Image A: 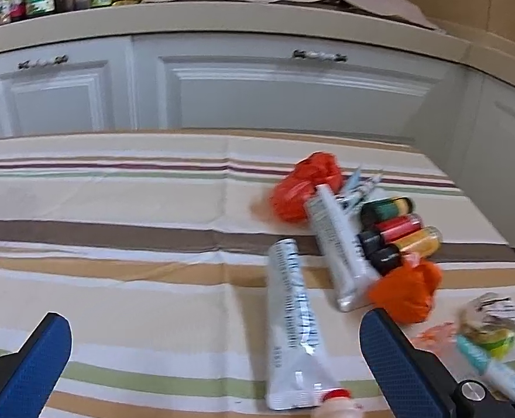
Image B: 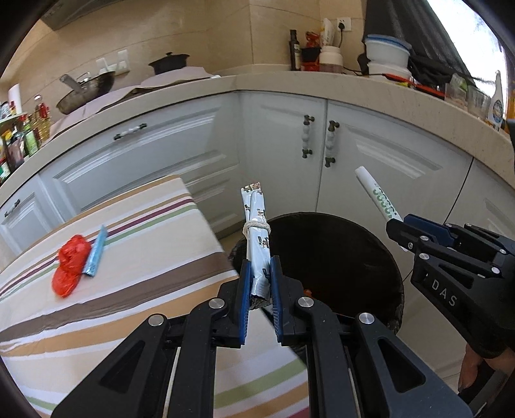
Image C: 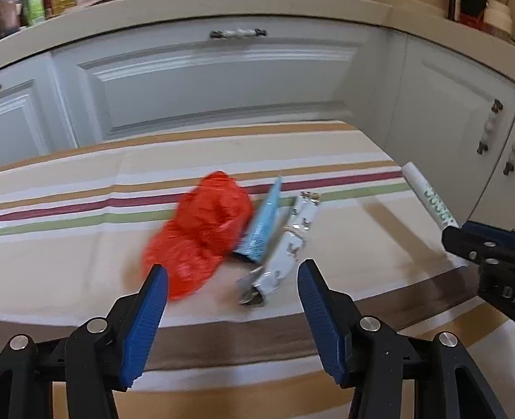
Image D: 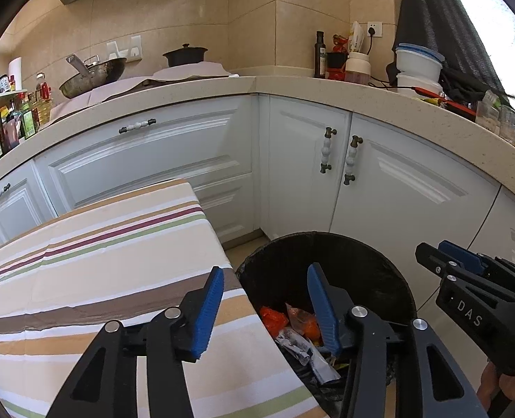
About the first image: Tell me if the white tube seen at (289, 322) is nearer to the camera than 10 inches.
Yes.
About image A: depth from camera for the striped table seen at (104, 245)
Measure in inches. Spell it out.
Ten inches.
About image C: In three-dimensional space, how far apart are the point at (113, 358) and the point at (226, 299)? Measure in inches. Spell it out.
Four inches.
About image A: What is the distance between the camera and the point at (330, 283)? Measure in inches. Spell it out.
Ten inches.
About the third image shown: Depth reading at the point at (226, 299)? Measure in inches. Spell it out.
Six inches.
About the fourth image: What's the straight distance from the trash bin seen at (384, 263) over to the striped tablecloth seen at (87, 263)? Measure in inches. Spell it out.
Seventeen inches.
